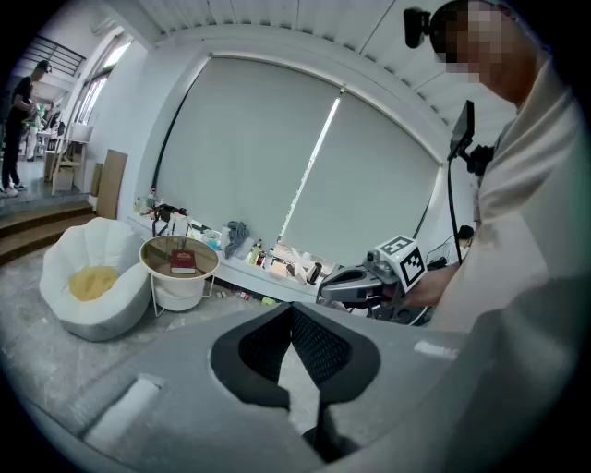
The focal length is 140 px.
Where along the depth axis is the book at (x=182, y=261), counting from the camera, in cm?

Maybe 75.3cm.

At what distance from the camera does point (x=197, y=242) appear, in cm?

Close to 118.8cm.

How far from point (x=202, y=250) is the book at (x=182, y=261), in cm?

approx 48.9cm

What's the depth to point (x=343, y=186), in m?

Around 1.381m.

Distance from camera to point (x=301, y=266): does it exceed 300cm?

no

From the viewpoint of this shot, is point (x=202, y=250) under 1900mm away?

yes

